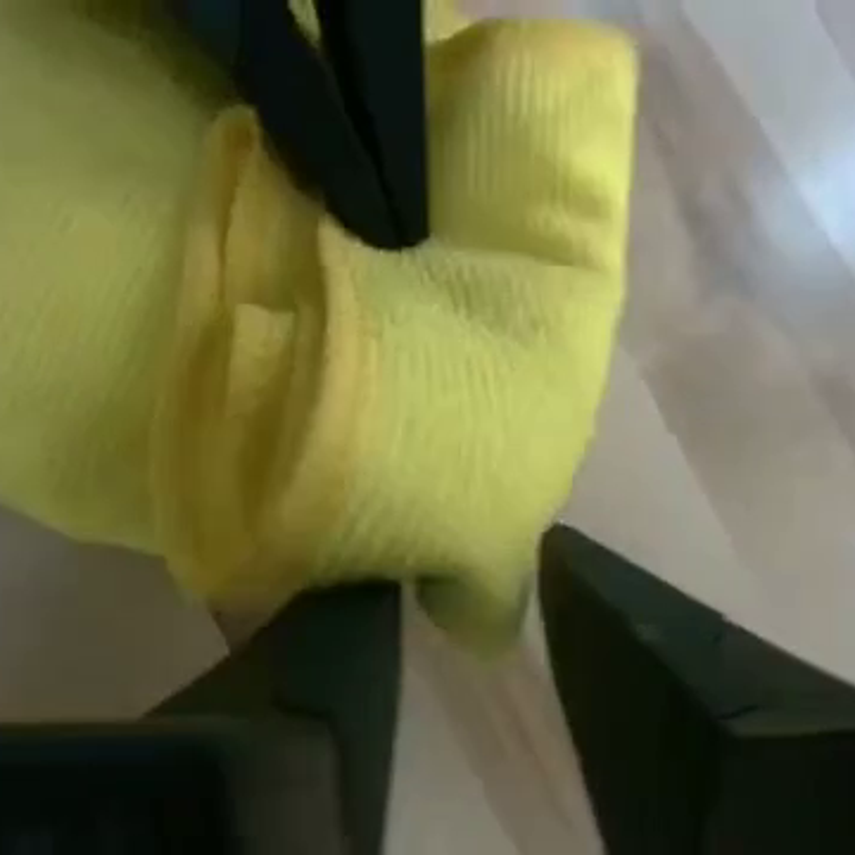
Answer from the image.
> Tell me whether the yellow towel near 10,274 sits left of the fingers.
yes
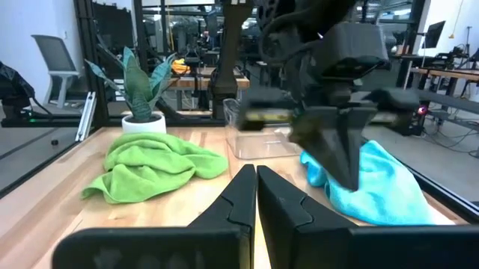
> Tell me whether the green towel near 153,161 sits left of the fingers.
yes
